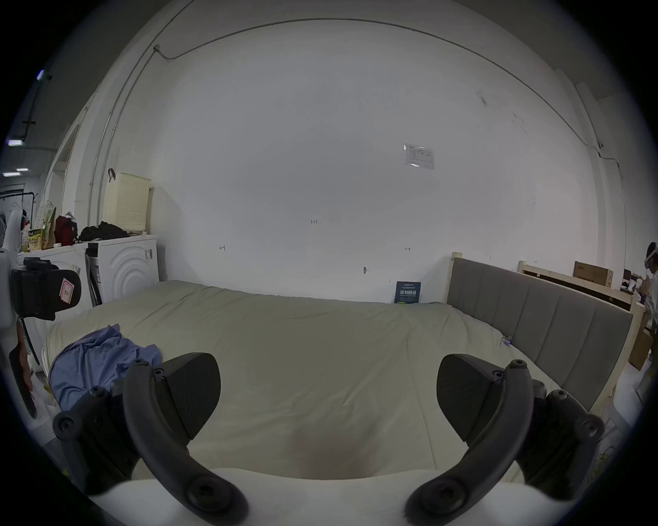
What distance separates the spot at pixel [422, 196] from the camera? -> Measured from the camera, the spot at pixel [422, 196] is 1138 mm away.
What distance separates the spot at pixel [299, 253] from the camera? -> Measured from the camera, the spot at pixel [299, 253] is 1216 mm away.
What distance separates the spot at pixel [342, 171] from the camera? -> Measured from the camera, the spot at pixel [342, 171] is 1136 mm away.
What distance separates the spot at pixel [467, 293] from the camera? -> Measured from the camera, the spot at pixel [467, 293] is 900 mm away.
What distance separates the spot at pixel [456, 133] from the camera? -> Measured from the camera, the spot at pixel [456, 133] is 1039 mm away.
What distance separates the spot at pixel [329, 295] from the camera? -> Measured from the camera, the spot at pixel [329, 295] is 1245 mm away.
